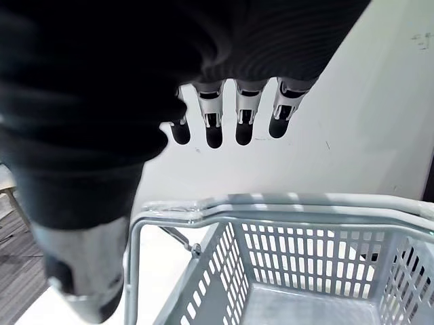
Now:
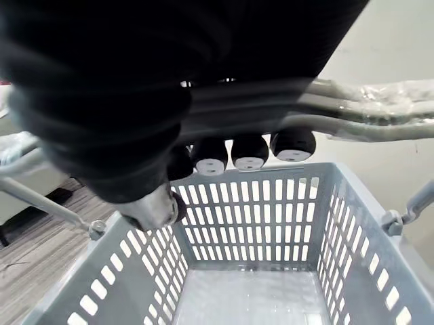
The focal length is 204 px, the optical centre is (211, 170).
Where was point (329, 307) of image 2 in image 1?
out of view
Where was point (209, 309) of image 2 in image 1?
out of view
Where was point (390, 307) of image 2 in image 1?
out of view
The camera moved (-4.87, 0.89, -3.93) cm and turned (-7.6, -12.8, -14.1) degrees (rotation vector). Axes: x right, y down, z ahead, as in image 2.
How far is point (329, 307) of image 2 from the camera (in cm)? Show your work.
In image 1: out of view, so can't triangulate
Depth ≈ 26.4 cm
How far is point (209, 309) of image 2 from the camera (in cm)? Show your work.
In image 1: out of view, so can't triangulate
Depth ≈ 31.0 cm
